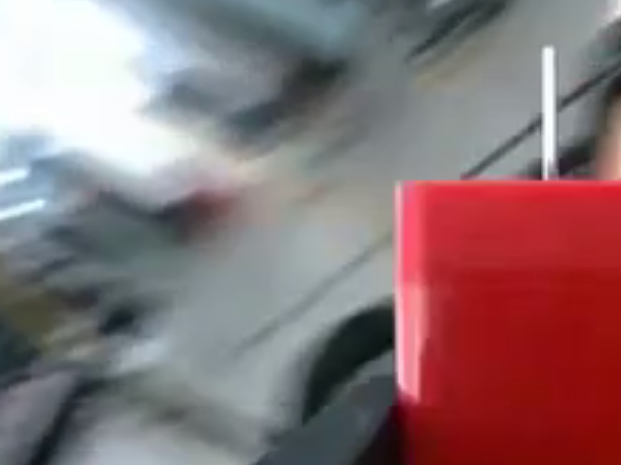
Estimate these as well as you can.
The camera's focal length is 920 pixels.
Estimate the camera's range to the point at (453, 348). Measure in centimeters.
9.4 centimeters
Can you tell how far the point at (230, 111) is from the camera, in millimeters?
4933 millimeters
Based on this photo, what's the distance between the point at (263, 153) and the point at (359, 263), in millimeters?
822 millimeters
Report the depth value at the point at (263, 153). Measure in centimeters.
481.4 centimeters
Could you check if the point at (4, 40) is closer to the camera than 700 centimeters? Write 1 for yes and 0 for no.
1
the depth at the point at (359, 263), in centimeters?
440.9 centimeters
